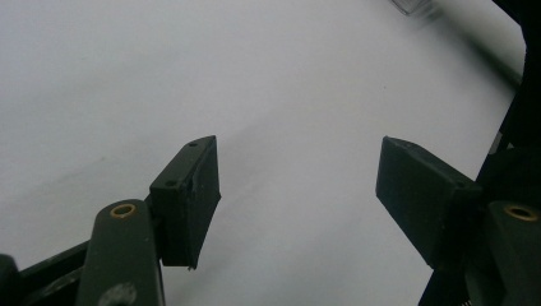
| pixel (x=311, y=208) depth from viewpoint | 17.7 centimeters |
| pixel (x=37, y=179) depth from viewpoint | 13.2 centimeters |
| pixel (x=282, y=154) depth from viewpoint | 18.6 centimeters |
| pixel (x=119, y=144) depth from viewpoint | 15.2 centimeters |
| pixel (x=218, y=259) depth from viewpoint | 14.5 centimeters |
| pixel (x=63, y=61) depth from viewpoint | 16.1 centimeters |
